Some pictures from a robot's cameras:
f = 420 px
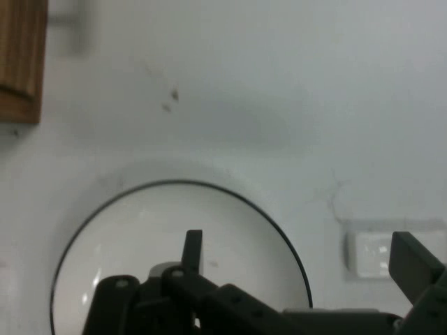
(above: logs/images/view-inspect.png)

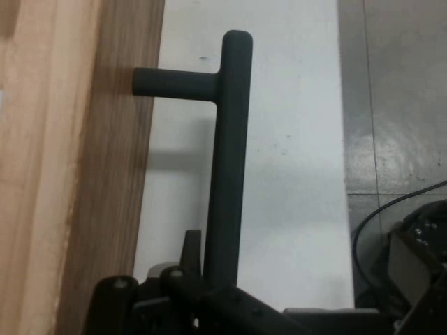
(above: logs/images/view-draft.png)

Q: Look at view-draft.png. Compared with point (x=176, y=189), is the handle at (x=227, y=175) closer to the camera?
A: Yes
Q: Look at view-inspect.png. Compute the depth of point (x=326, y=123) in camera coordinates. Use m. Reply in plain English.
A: Roughly 0.324 m from the viewpoint.
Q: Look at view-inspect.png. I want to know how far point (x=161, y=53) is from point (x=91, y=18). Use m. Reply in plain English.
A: I get 0.064 m.
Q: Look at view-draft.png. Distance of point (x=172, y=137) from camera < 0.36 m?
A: Yes
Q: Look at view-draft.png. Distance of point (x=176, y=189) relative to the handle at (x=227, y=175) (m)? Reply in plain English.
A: Roughly 0.096 m in a straight line.
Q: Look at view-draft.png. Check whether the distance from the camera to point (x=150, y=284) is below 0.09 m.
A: No
